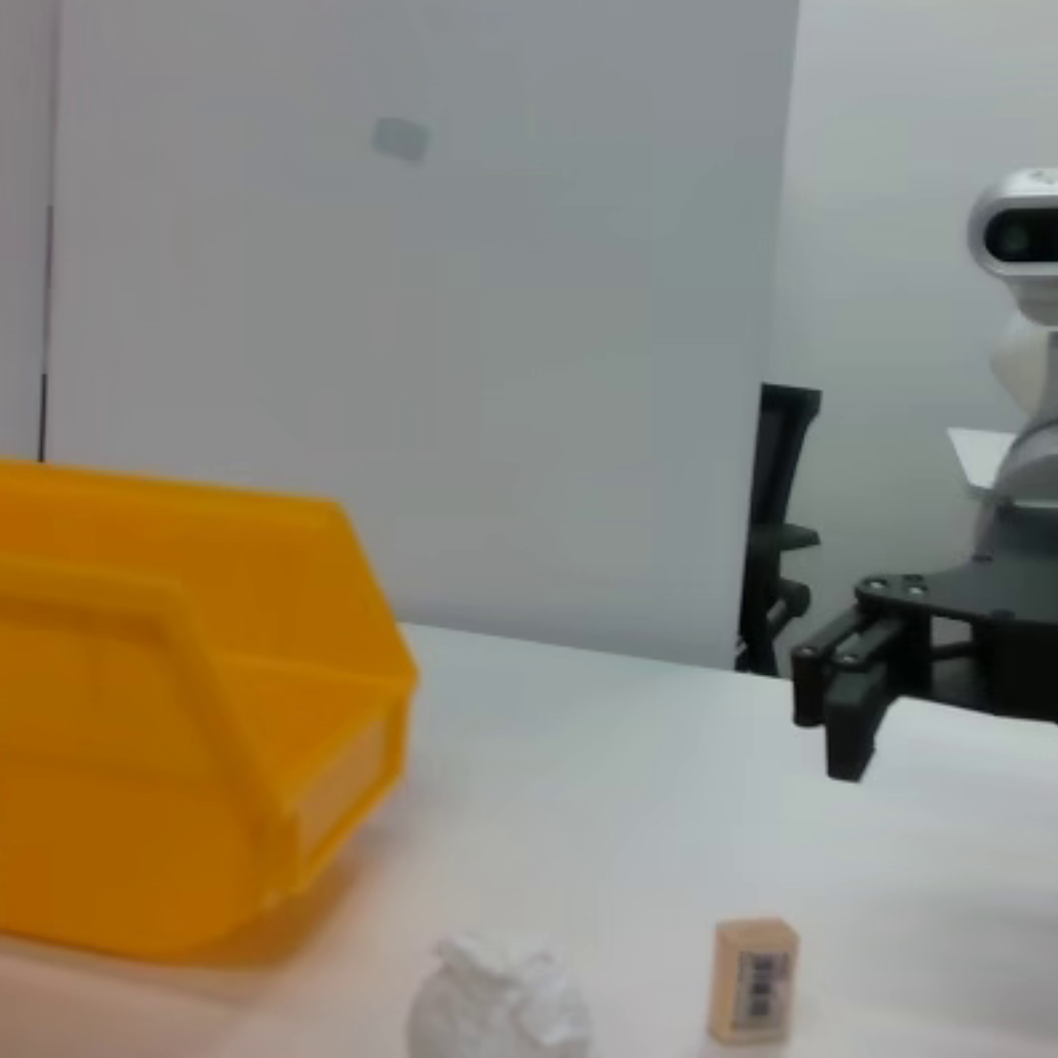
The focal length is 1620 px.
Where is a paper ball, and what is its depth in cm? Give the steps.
Location: (495, 1008)
Opposite edges: (415, 996), (581, 996)
Size in pixels = 581 - 415 = 166 px
Actual size: about 4.3 cm
Depth = focal length * actual size / size in pixels = 1620 * 4.3 / 166 = 42.0 cm
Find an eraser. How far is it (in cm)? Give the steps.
Location: (754, 981)
Opposite edges: (710, 979), (793, 986)
Size in pixels = sqrt((793 - 710)^2 + (986 - 979)^2) = 83 px
Actual size: about 2.3 cm
Depth = focal length * actual size / size in pixels = 1620 * 2.3 / 83 = 44.9 cm
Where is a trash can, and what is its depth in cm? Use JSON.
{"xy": [30, 687], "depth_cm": 46.9}
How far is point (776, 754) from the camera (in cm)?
70.2
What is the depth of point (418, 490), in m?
0.880
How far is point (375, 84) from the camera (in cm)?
85.2
